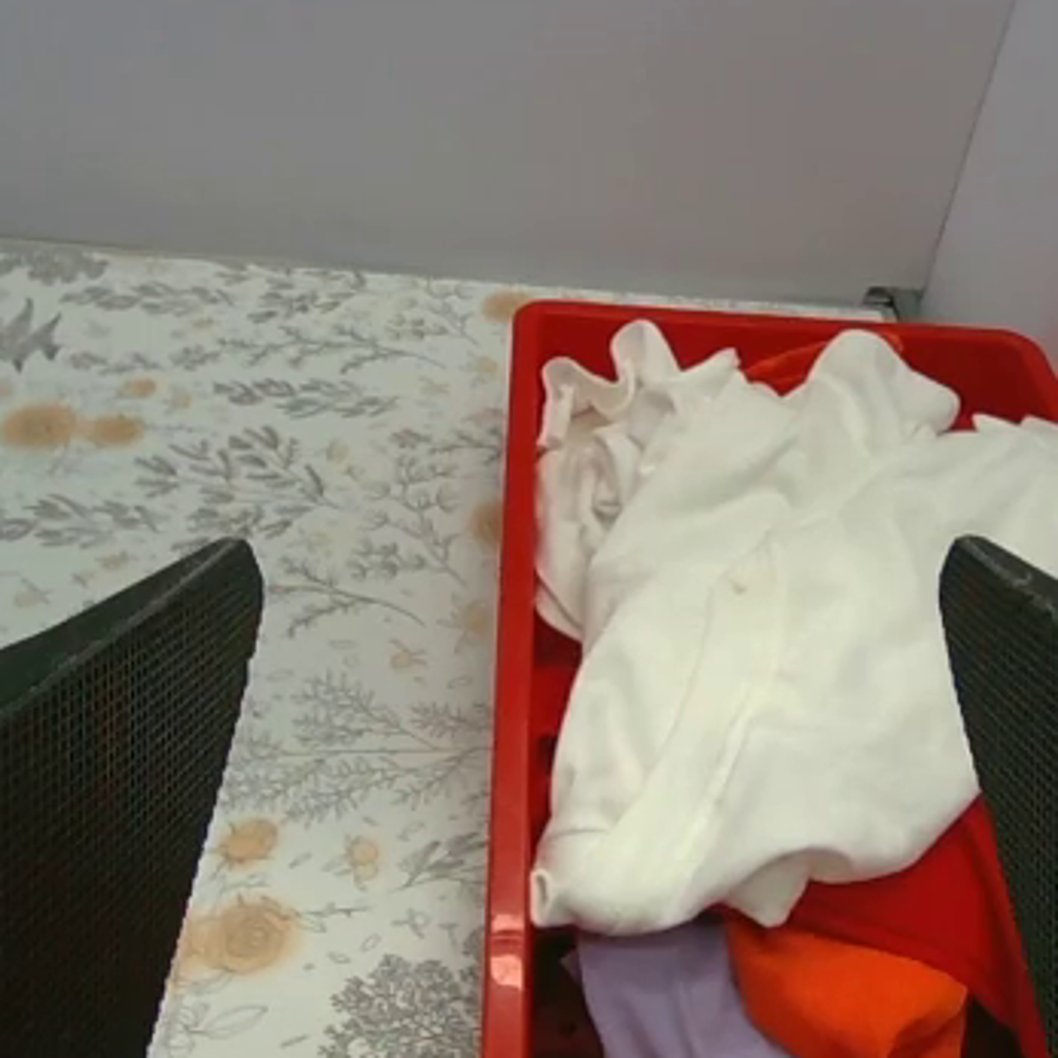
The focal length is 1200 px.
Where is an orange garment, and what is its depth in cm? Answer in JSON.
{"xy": [867, 1019], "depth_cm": 36.2}
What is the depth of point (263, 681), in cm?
53.1
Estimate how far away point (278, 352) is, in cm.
72.1
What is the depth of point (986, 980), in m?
0.378
